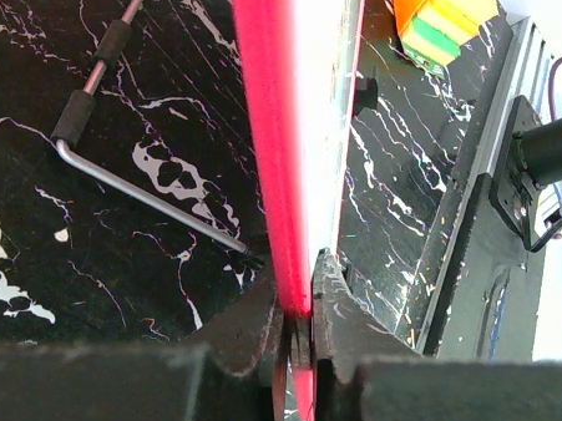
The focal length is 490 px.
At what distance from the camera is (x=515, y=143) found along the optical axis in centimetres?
51.0

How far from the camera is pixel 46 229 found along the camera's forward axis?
20.7cm

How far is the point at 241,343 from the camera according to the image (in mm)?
83

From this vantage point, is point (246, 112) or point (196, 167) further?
point (246, 112)

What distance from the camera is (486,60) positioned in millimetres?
563

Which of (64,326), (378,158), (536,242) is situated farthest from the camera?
(536,242)

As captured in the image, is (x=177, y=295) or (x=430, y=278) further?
(x=430, y=278)

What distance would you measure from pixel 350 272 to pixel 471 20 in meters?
0.274

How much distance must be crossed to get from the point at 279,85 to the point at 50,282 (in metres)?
0.178

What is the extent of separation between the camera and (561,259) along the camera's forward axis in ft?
1.747

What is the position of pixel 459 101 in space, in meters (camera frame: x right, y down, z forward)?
(0.182, -0.111, 0.485)

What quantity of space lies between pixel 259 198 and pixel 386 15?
0.837 ft

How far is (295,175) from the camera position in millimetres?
70

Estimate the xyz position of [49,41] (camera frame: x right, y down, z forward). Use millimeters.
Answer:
(-108, -79, 229)

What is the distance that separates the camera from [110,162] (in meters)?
0.232

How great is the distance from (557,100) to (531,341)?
414mm

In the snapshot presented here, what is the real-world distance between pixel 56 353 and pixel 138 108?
230 millimetres

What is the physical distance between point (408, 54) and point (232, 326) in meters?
0.405

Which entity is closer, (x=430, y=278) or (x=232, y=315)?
(x=232, y=315)

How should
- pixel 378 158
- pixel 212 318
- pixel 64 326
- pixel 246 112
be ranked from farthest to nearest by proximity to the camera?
pixel 378 158
pixel 246 112
pixel 64 326
pixel 212 318

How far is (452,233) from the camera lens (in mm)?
418

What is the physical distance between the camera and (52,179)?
0.701ft

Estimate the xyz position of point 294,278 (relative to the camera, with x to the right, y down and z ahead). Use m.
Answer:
(0.003, 0.013, 0.092)
